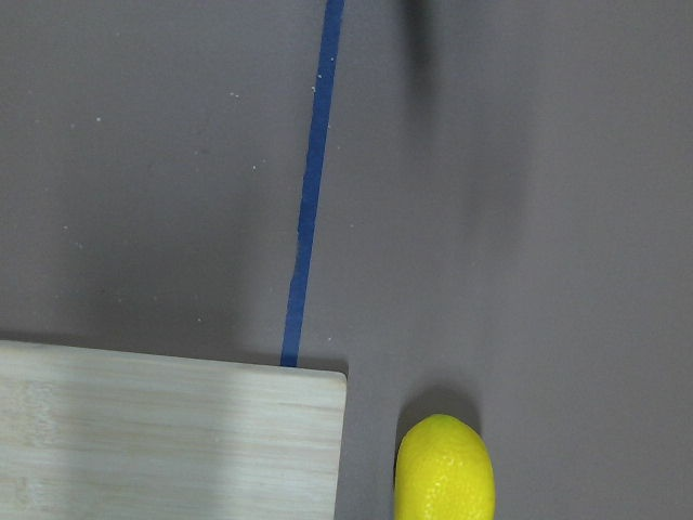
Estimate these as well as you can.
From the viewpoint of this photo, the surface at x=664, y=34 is 295 millimetres away.
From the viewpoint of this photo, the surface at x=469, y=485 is 262 millimetres away.
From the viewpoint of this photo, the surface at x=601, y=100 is 296 millimetres away.
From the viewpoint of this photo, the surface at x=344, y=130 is 292 millimetres away.
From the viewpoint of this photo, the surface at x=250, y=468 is 290 millimetres away.
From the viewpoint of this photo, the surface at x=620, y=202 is 301 millimetres away.
